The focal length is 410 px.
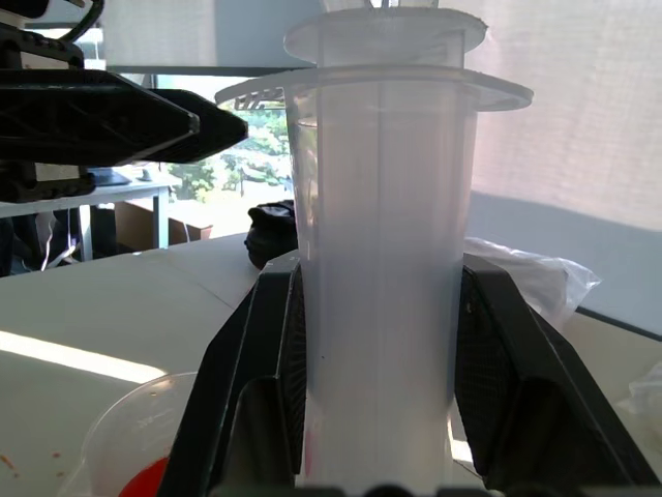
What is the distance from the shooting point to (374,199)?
2.88 inches

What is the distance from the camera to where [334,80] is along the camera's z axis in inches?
2.65

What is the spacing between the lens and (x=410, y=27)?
0.234ft

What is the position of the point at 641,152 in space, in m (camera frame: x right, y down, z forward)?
(0.474, -0.146, 0.603)

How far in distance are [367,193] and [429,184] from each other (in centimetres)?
1.1

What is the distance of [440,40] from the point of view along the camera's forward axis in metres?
0.073

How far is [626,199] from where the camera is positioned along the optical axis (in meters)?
0.631

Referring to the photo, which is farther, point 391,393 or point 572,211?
point 572,211

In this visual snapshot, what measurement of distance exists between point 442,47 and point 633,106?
2.296 ft

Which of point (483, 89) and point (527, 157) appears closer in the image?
point (483, 89)

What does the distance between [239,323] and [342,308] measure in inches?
0.81

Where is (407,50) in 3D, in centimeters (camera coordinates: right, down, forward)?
(1.5, -3.6, 7.2)

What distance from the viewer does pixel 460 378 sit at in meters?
0.082

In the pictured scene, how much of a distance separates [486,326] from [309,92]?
5.1 centimetres

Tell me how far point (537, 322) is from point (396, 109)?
42 mm

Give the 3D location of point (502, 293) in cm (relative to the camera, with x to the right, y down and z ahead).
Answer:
(3.1, 0.8, 7.3)

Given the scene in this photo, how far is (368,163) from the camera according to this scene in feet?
0.234

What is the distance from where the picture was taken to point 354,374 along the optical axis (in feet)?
0.278

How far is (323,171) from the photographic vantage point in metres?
0.074

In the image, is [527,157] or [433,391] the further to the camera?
[527,157]

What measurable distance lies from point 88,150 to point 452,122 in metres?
0.110
